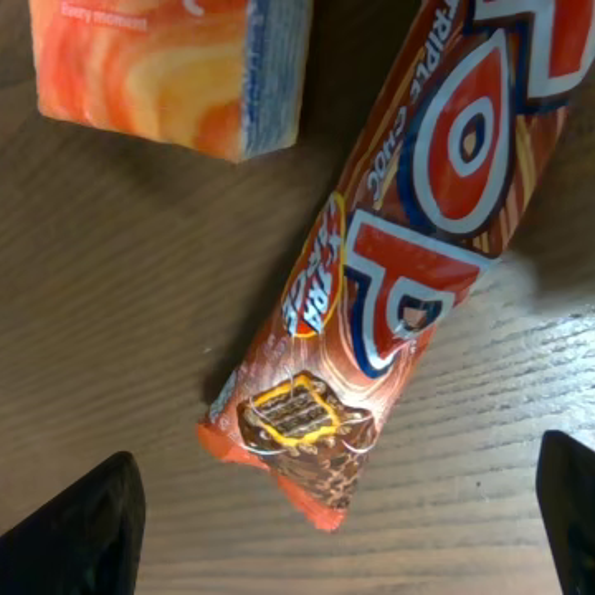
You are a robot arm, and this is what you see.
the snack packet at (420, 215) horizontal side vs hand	right
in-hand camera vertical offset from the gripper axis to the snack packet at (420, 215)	up 45 millimetres
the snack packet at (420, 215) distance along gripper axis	19 millimetres
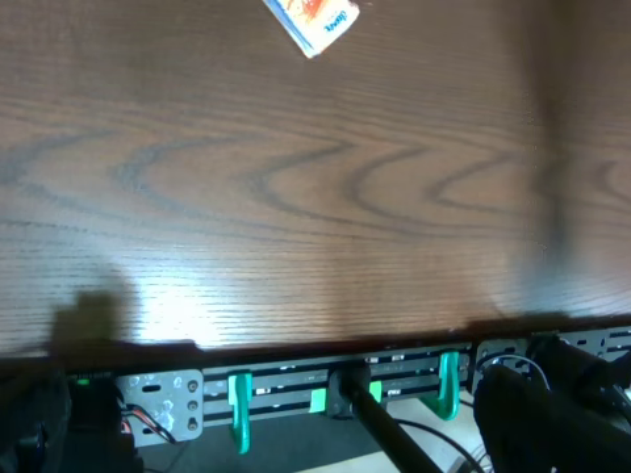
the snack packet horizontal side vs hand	right
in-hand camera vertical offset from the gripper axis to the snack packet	up 79 millimetres
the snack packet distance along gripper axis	353 millimetres
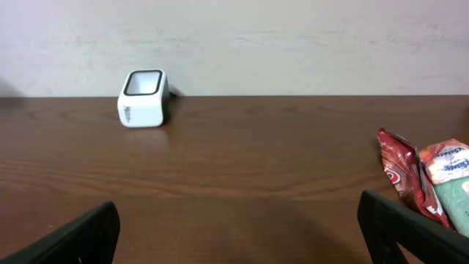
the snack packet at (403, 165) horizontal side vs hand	right
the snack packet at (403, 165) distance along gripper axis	217 millimetres
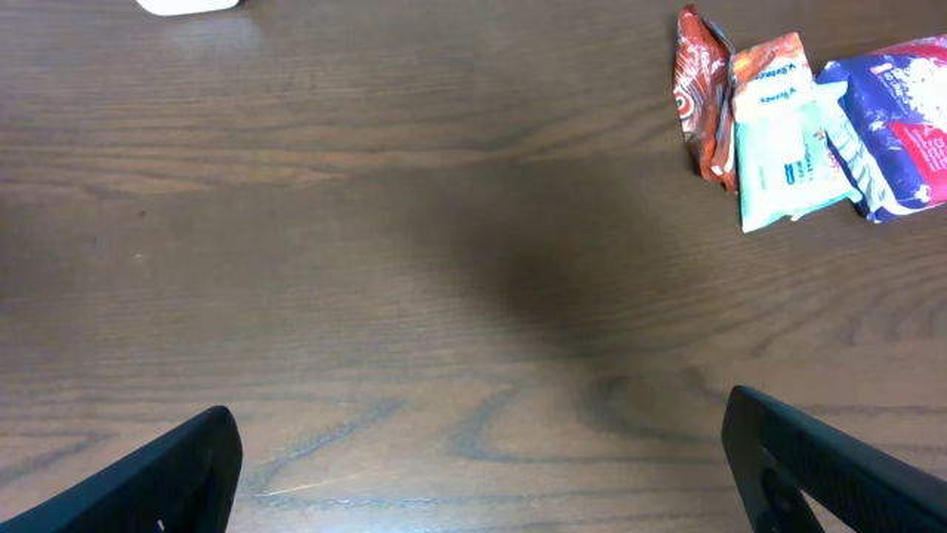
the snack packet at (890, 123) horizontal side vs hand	right
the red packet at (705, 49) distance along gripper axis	378 millimetres
